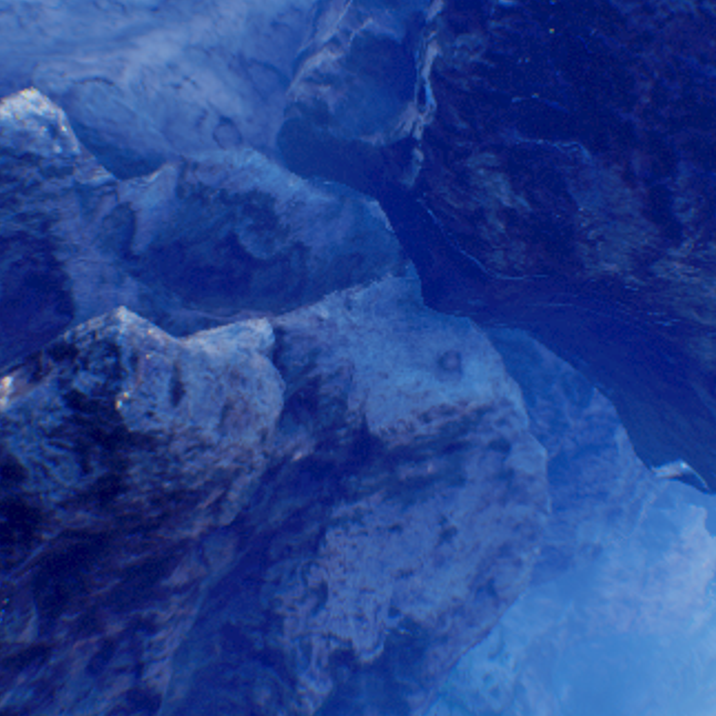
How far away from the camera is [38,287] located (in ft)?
16.6

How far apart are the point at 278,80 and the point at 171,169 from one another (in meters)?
2.20

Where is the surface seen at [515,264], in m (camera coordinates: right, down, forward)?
(1.18, -0.72, 5.26)

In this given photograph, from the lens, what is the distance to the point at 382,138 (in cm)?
595

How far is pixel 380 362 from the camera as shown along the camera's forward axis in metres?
5.70

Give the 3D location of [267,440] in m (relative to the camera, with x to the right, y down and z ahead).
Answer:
(-0.60, 0.51, 4.80)

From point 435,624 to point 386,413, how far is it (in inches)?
83.7

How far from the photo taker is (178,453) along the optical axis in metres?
4.01

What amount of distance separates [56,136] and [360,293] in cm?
259

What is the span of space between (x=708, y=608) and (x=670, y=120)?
12522 mm

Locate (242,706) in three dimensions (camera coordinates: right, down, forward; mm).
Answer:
(-873, 2602, 5822)

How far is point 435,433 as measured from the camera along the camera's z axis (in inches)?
232

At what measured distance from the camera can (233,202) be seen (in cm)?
594

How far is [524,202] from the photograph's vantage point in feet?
16.4

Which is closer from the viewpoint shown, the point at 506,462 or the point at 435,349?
the point at 435,349

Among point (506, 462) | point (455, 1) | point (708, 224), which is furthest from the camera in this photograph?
point (506, 462)

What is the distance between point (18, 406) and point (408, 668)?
465cm

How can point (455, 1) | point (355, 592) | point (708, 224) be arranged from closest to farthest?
1. point (708, 224)
2. point (455, 1)
3. point (355, 592)

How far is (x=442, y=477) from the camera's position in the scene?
629cm

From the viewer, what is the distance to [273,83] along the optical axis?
7170 mm

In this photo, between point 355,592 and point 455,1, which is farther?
point 355,592

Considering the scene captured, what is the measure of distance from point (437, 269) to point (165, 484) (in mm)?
2974

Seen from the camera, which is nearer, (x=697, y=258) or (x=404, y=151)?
(x=697, y=258)
